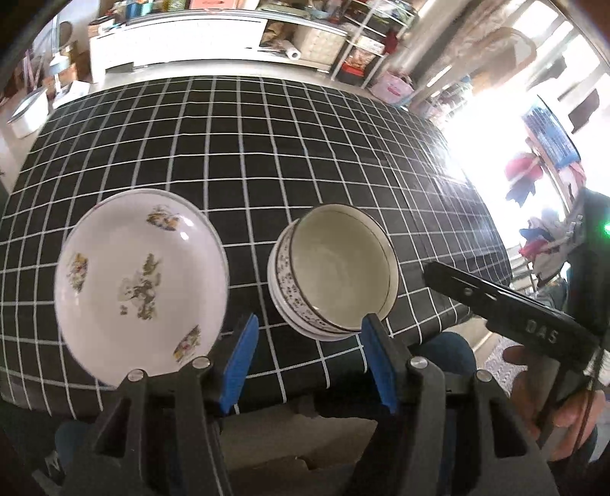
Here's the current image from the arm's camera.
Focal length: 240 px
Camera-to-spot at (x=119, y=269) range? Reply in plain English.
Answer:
The spot at (x=119, y=269) has a depth from the camera of 159 mm.
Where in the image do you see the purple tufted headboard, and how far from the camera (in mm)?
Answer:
I can't see the purple tufted headboard here.
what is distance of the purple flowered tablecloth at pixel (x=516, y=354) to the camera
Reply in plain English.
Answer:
The camera can't see the purple flowered tablecloth from here.
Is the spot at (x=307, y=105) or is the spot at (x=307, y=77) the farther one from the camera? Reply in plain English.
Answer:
Between the spot at (x=307, y=77) and the spot at (x=307, y=105), the one that lies farther from the camera is the spot at (x=307, y=77).
